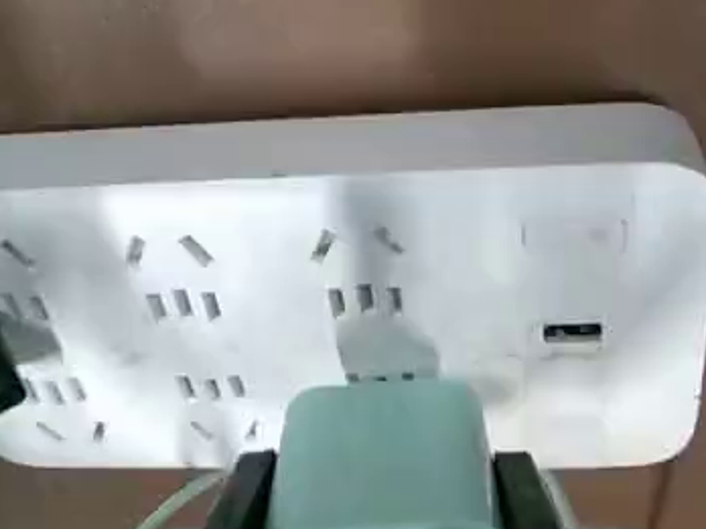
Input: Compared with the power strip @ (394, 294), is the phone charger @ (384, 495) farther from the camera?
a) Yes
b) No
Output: b)
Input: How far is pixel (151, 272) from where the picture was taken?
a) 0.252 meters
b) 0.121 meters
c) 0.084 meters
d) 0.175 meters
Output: d)
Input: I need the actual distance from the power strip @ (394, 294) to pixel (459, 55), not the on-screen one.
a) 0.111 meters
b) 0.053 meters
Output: b)
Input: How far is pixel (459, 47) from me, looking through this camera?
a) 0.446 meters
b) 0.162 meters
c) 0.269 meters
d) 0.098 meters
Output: b)
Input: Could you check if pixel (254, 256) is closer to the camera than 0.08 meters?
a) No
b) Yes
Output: a)
